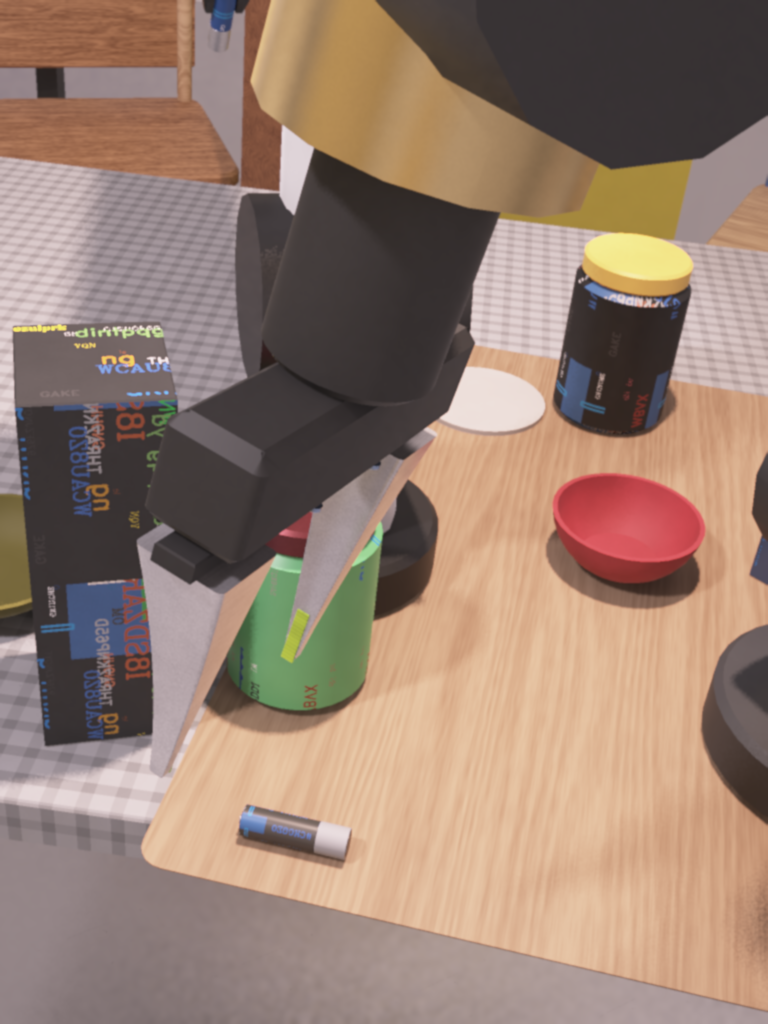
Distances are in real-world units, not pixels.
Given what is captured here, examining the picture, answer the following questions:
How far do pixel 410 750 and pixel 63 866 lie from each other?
1.021 metres

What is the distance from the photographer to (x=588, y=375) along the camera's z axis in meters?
0.891

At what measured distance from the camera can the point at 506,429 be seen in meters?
0.899

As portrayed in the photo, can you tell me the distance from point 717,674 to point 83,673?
319mm

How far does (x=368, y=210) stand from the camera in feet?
0.955

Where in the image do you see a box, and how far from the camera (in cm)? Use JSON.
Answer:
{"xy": [90, 516], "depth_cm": 55.1}

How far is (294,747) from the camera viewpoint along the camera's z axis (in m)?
0.635

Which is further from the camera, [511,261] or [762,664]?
[511,261]

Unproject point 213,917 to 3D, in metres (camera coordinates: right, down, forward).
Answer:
(-0.199, 0.473, 1.489)

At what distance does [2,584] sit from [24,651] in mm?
55

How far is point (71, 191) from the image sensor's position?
1197 mm

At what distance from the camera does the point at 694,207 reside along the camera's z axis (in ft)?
11.619

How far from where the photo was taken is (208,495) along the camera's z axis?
0.963 feet

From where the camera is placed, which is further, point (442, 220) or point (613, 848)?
point (613, 848)

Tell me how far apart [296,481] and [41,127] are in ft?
7.126

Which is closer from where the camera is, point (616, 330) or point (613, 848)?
point (613, 848)

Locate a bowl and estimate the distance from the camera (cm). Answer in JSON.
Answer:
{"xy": [626, 526], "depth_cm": 80.7}

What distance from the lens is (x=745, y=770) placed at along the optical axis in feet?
2.040

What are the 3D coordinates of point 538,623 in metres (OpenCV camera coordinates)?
(0.089, 0.064, 0.732)
